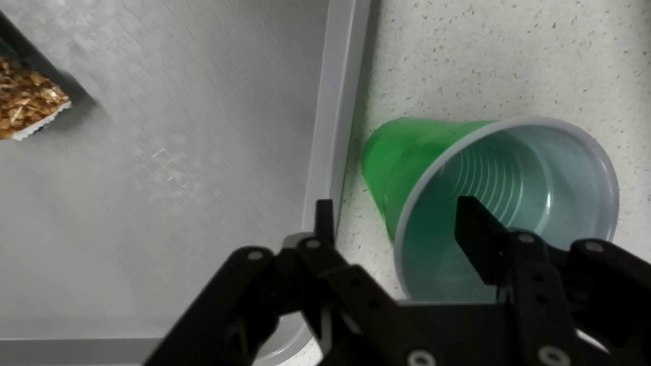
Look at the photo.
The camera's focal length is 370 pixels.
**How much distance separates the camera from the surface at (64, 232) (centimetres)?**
22.5 centimetres

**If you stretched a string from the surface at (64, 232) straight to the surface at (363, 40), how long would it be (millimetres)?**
212 millimetres

